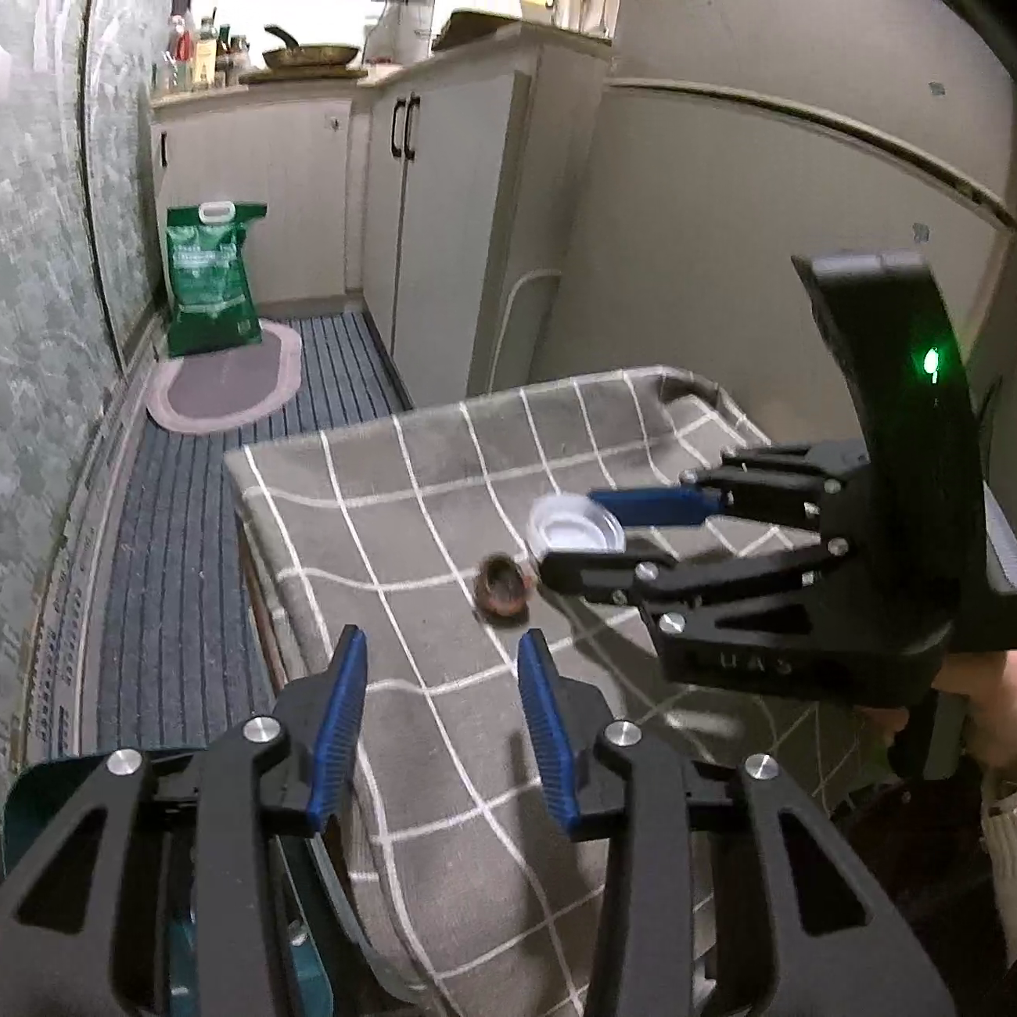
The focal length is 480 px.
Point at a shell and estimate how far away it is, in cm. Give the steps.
Pixel: (506, 589)
Edge pixels: (496, 620), (508, 556)
Size in pixels = √((508 − 496)² + (620 − 556)²) = 65 px
Actual size ≈ 2.4 cm
Distance from the camera = focal length × actual size ÷ size in pixels = 480 × 2.4 ÷ 65 = 17.7 cm
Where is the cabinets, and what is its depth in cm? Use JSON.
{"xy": [447, 220], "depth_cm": 58.5}
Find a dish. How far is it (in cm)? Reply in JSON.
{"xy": [565, 526], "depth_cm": 19.4}
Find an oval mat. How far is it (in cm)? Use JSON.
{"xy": [221, 384], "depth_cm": 103.5}
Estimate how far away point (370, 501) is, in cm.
18.8
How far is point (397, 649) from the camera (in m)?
0.141
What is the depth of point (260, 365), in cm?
110.4
